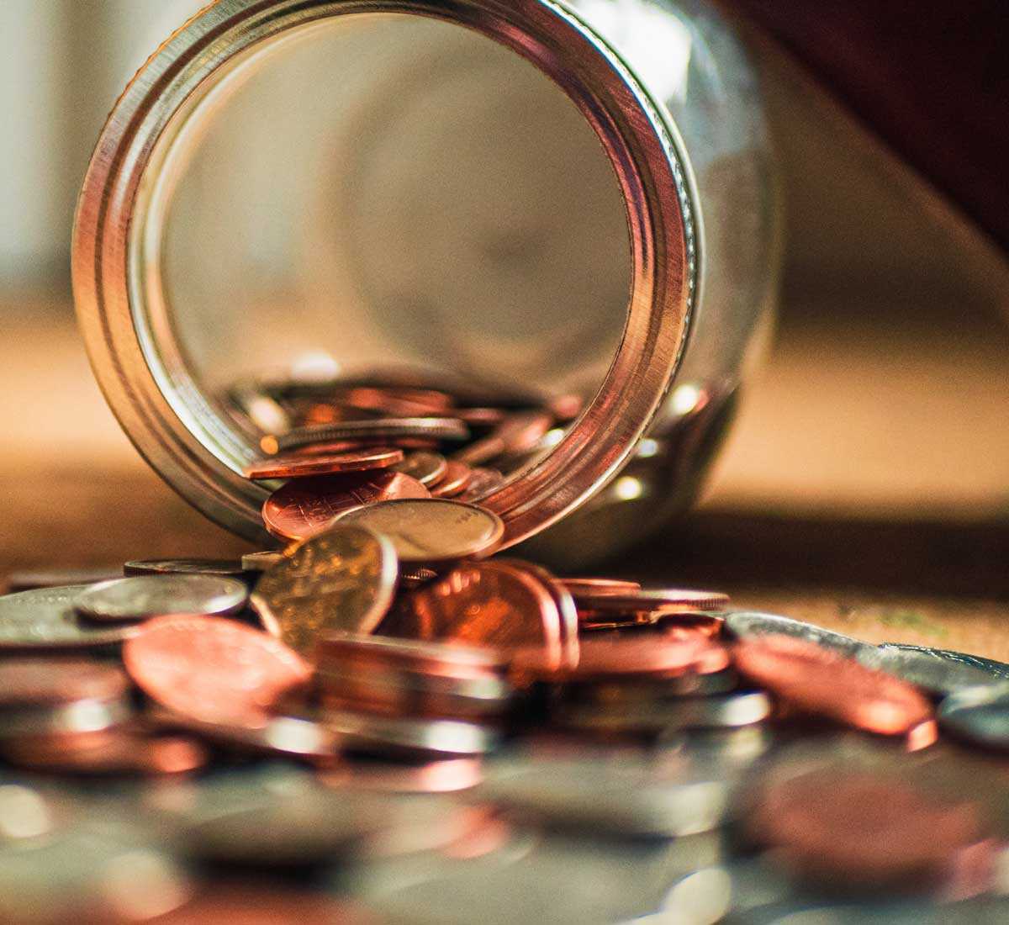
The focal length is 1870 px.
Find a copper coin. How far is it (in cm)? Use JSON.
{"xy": [861, 827], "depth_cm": 15.4}
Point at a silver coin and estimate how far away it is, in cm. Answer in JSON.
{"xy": [612, 794], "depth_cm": 16.1}
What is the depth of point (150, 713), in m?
0.171
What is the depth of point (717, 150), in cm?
23.6
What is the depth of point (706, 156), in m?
0.234
